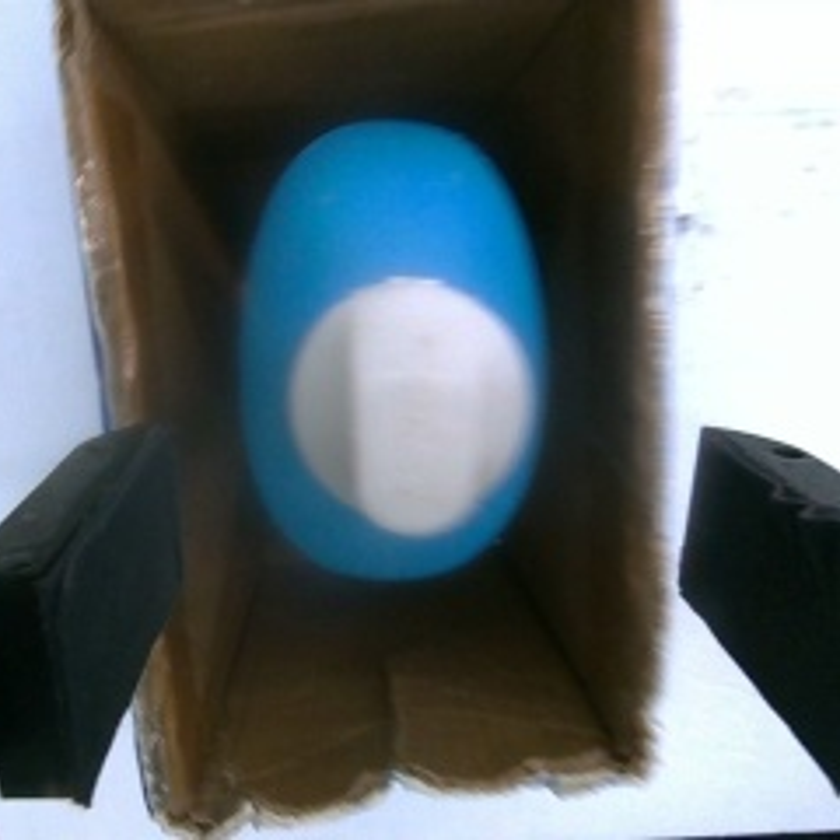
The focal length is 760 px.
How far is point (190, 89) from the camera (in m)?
0.173
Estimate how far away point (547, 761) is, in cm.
14.0
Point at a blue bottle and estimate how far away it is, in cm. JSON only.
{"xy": [393, 376], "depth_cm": 12.0}
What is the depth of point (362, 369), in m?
0.120
